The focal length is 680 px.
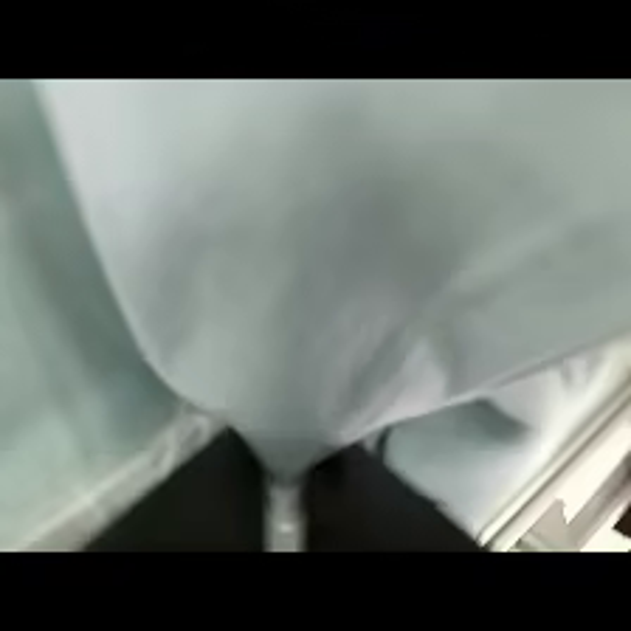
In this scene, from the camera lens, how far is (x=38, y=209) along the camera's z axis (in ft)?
0.389

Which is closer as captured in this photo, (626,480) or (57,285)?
(57,285)

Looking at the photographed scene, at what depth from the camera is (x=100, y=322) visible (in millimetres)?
136

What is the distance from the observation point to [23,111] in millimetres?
110

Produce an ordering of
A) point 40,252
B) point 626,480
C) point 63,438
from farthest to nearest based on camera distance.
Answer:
point 626,480 → point 63,438 → point 40,252

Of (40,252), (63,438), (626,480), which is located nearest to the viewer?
(40,252)

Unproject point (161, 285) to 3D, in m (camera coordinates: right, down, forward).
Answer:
(-0.029, -0.009, 0.148)

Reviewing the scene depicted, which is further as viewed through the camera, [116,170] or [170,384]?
[170,384]

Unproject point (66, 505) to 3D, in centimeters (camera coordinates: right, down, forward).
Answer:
(-5.1, 4.0, 15.2)

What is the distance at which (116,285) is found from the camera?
0.137 m

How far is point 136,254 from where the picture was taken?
139 millimetres

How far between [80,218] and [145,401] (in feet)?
0.157

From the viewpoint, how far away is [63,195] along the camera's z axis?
0.394 ft

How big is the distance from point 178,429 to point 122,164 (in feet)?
0.221

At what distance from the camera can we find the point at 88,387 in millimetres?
142

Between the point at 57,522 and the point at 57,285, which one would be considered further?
the point at 57,522

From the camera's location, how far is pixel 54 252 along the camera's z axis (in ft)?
0.407

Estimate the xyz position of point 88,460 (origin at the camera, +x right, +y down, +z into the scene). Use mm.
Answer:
(-46, 30, 151)

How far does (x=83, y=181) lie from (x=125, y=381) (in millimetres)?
46

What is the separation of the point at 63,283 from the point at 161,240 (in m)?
0.024

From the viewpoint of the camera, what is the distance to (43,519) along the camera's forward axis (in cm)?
14.9
